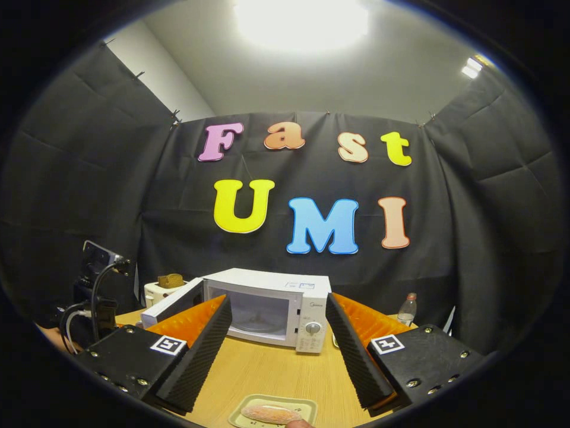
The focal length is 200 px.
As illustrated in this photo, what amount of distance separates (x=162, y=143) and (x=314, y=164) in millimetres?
1088

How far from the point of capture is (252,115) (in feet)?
3.79

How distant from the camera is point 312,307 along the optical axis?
43.6cm

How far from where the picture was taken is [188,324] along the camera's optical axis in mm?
89

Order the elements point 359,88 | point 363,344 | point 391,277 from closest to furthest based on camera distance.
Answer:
point 363,344 < point 391,277 < point 359,88

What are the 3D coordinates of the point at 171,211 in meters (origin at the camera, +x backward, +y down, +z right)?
(-0.950, -0.021, -0.644)

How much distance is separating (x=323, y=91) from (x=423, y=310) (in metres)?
2.62

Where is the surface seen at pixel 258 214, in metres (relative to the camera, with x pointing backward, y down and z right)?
(-0.946, 0.002, -0.132)

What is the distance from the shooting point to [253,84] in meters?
1.86

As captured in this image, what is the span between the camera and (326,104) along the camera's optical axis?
2.10 metres

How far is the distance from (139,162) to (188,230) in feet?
2.13

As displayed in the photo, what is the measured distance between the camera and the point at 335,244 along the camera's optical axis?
87.3cm

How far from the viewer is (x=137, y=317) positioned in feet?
1.48

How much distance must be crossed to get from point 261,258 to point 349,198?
55.4 cm

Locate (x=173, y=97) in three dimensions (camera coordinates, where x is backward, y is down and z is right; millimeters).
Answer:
(-1537, -1554, -1277)

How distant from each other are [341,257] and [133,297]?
3.874ft

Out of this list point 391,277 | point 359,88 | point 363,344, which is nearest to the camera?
point 363,344

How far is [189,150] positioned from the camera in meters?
1.08

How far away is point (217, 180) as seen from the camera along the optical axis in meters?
1.01

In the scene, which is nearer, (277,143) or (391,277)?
(391,277)

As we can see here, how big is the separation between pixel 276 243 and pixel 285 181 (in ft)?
1.19

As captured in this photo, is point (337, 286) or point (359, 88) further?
point (359, 88)

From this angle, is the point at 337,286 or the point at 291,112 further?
the point at 291,112
